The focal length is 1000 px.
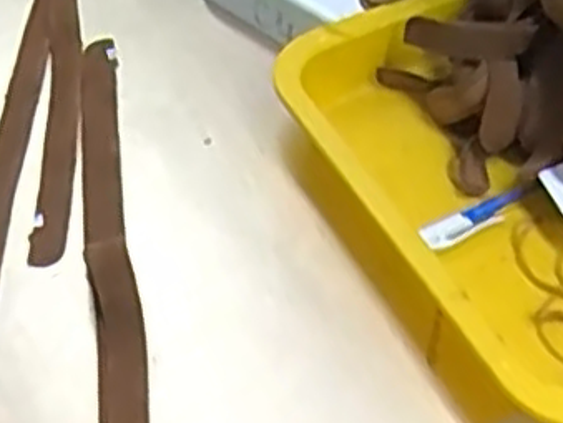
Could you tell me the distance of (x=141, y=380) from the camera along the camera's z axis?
442 mm

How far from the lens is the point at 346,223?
50.5cm

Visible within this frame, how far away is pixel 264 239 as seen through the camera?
499mm

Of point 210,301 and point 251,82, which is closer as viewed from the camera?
point 210,301

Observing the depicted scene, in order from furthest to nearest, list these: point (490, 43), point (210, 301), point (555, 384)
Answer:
point (490, 43)
point (210, 301)
point (555, 384)

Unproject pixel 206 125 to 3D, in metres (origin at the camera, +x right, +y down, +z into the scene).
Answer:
(-0.041, -0.047, 0.541)

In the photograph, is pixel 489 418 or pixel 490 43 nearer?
pixel 489 418

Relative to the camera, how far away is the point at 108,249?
46.2 cm

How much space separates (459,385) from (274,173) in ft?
0.491

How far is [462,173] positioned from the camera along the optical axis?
52.1 cm

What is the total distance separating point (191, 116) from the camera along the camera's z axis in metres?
0.545

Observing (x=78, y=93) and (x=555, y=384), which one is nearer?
(x=555, y=384)

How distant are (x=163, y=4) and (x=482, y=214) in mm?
244

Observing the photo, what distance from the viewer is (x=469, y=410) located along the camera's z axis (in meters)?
0.441

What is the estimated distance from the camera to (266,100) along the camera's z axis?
1.821 feet

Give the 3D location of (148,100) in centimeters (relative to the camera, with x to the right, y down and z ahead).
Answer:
(-7.4, -6.2, 55.6)

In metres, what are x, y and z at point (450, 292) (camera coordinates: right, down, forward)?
(0.072, 0.035, 0.432)

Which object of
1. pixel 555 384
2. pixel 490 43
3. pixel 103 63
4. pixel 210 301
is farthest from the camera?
pixel 103 63

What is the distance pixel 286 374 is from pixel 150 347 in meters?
0.063

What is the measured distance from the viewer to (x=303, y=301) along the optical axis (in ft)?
1.574

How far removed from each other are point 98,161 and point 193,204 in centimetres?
6.0

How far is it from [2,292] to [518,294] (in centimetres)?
24.5

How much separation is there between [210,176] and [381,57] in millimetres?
117
